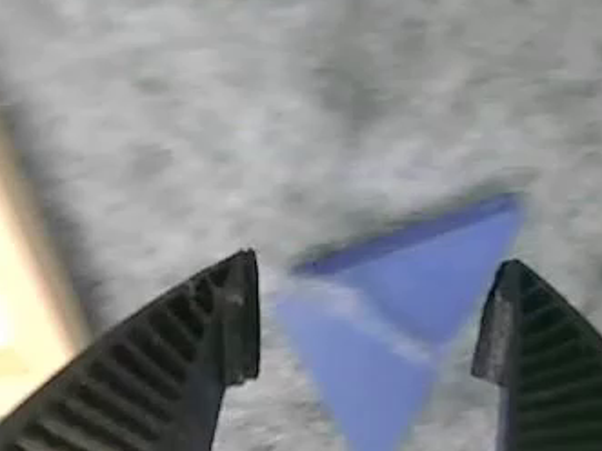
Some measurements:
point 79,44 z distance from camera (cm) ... 12.9
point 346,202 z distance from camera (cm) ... 14.2
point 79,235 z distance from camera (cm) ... 14.8
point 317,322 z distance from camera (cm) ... 14.7
